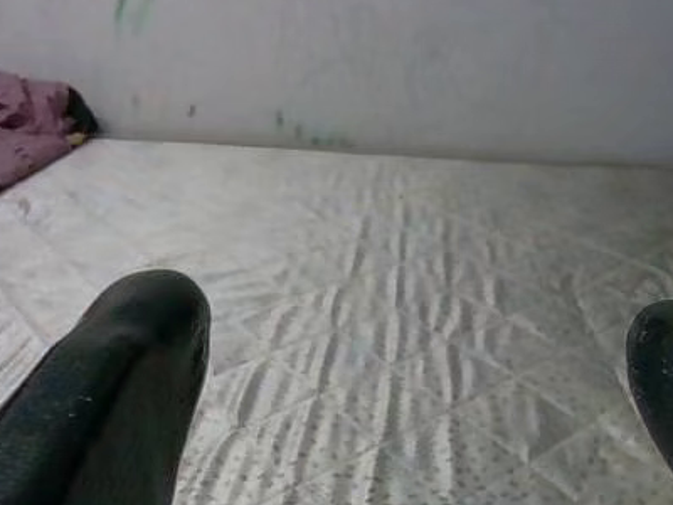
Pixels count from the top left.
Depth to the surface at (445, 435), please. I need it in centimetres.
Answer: Approximately 65.8 cm
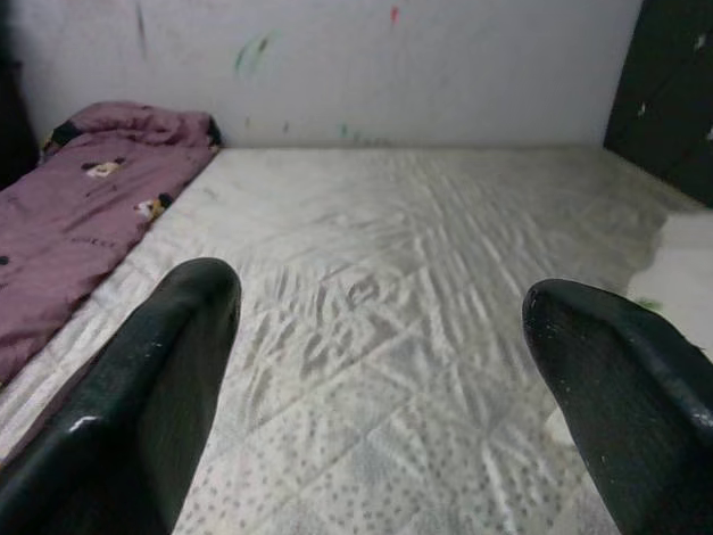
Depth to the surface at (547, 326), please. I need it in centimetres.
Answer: Approximately 9.3 cm
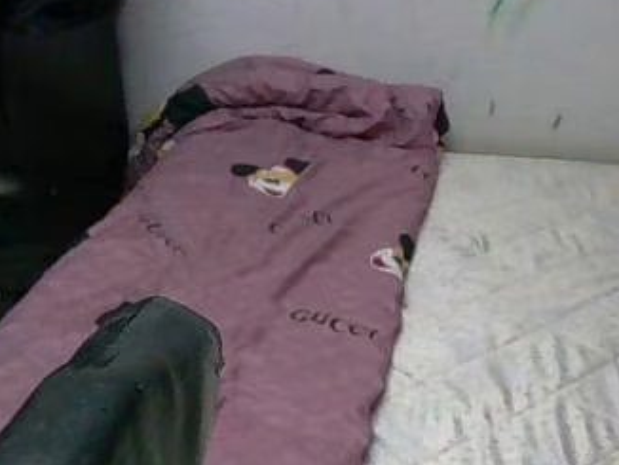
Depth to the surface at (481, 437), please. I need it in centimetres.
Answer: Approximately 67.6 cm
